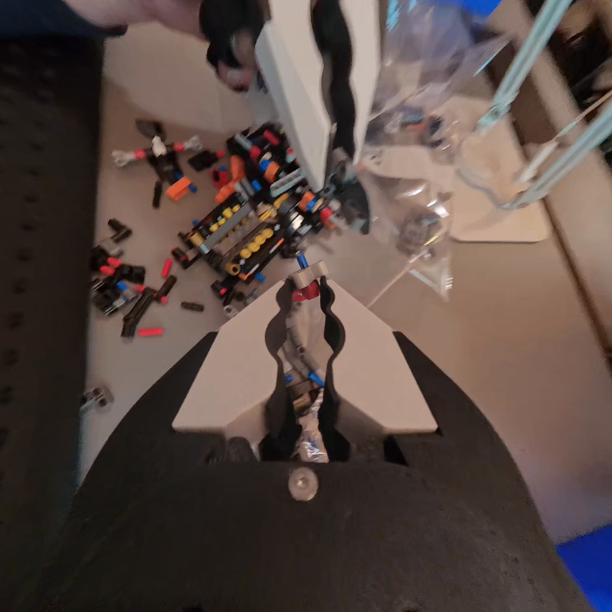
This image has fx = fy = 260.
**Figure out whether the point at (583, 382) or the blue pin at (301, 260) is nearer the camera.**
Going with the blue pin at (301, 260).

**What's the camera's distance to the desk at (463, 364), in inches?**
Somewhere near 9.8 inches.

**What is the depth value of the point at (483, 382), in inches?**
Around 9.7 inches.

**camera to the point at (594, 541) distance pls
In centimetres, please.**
It's 21.6 centimetres away.

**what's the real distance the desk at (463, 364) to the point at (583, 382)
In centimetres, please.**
Best guess: 15.1 centimetres.

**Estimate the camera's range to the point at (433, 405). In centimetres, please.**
Looks like 6.9 centimetres.

